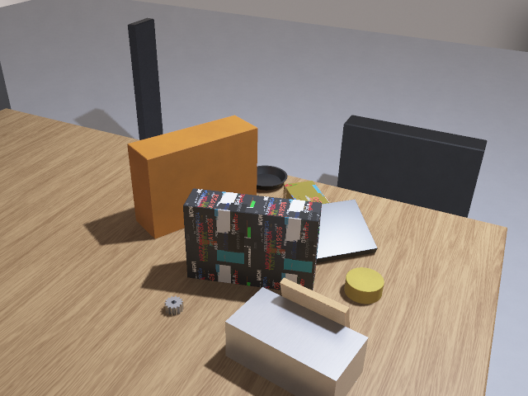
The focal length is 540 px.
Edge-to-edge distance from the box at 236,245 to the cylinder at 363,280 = 3.9 cm
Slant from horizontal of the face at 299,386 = 90°
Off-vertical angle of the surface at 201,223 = 0°
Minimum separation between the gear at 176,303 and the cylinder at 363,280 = 20.4 cm
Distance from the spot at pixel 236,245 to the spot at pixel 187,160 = 15.9 cm
